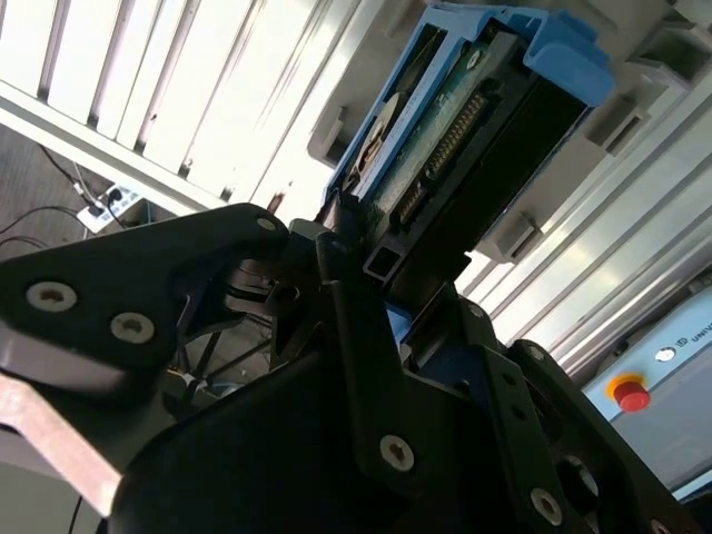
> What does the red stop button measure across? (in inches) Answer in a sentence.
The width across the red stop button works out to 1.1 in.
